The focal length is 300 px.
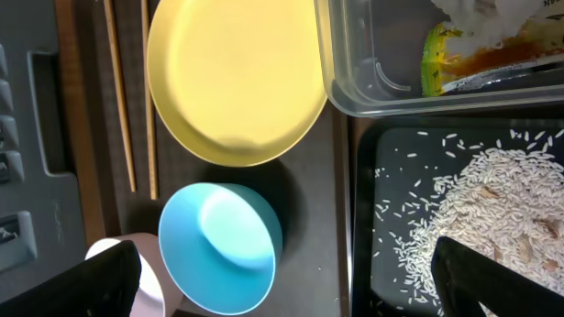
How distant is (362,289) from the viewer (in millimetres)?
258

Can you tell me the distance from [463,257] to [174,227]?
0.858 ft

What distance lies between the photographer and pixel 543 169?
7.82 inches

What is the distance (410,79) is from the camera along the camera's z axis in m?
0.220

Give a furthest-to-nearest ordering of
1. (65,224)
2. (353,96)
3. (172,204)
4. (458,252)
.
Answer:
1. (65,224)
2. (172,204)
3. (353,96)
4. (458,252)

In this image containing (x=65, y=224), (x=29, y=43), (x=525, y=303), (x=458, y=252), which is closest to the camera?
(x=525, y=303)

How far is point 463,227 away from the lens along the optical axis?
8.64 inches

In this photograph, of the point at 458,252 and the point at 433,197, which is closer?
the point at 458,252

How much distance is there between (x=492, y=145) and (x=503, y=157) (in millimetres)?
11

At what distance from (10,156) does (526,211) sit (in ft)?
1.612

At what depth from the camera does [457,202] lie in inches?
8.69

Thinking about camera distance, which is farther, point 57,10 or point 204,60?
point 57,10

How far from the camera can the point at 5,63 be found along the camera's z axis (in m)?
0.323

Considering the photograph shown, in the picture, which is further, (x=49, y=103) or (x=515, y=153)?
(x=49, y=103)

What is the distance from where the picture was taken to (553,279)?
204 mm

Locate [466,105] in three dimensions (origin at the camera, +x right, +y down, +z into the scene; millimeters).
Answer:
(77, -22, 123)

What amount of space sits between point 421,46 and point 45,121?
41.9 centimetres

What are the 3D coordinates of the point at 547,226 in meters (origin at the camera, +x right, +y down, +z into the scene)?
(0.179, 0.046, 0.200)

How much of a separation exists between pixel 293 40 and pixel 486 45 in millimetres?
139

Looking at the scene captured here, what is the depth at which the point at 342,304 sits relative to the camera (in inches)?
10.62

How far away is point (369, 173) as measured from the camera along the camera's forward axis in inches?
9.61

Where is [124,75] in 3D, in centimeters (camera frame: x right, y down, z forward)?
(-17.7, -9.3, 32.9)

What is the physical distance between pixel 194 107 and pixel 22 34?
23.4cm
